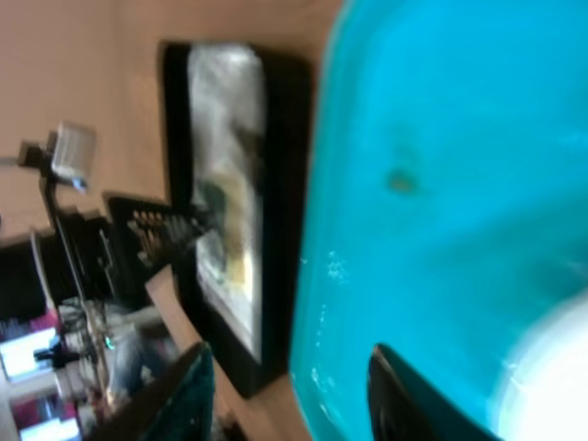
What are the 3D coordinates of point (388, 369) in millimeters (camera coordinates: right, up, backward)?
(18, -29, -77)

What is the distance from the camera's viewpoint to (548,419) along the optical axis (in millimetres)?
149

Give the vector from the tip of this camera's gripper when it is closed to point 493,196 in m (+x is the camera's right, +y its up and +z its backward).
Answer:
(0.080, 0.044, -0.063)

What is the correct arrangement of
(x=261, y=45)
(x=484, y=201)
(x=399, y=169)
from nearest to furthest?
(x=484, y=201), (x=399, y=169), (x=261, y=45)

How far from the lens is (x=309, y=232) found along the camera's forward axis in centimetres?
25.6

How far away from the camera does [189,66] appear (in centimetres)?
35.5

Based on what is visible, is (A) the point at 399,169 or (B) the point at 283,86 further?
(B) the point at 283,86

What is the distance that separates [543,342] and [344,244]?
112 mm

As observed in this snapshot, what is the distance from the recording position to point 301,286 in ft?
0.895

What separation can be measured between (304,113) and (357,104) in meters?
0.053

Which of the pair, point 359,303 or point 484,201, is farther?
point 359,303

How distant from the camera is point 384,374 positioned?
7.9cm

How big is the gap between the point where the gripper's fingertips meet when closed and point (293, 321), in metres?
0.212

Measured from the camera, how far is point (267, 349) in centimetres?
30.8

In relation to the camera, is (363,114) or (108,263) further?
(108,263)

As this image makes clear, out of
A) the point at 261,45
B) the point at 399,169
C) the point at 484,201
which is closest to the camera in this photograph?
the point at 484,201

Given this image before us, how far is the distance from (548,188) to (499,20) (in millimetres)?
64

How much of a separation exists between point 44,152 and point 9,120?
561mm

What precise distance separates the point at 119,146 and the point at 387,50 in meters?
0.652

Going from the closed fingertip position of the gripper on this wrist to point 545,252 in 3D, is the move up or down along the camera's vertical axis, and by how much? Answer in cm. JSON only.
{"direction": "up", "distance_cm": 2.3}

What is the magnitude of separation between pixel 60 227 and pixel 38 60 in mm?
598

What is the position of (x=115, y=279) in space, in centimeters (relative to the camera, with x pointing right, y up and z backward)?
(-11.5, -3.8, -25.5)

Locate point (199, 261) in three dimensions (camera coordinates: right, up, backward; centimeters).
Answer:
(-10.0, -4.3, -41.8)

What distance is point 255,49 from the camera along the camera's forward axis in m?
0.294

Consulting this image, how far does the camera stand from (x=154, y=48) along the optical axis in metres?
0.487

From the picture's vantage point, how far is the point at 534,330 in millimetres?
152

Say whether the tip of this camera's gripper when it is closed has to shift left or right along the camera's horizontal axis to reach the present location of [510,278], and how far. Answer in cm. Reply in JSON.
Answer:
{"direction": "right", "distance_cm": 8.7}
